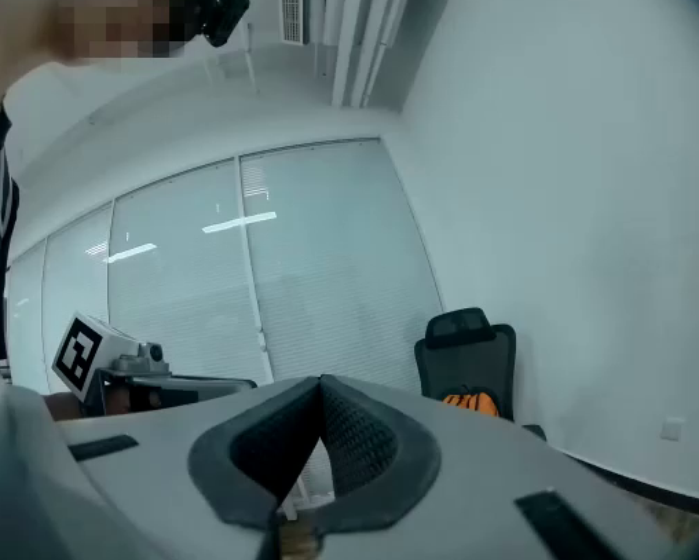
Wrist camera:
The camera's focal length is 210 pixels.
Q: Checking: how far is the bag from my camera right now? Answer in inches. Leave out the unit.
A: 30.3
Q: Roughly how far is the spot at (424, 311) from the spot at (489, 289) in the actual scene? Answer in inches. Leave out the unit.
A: 15.5
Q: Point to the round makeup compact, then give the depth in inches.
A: Not in view.
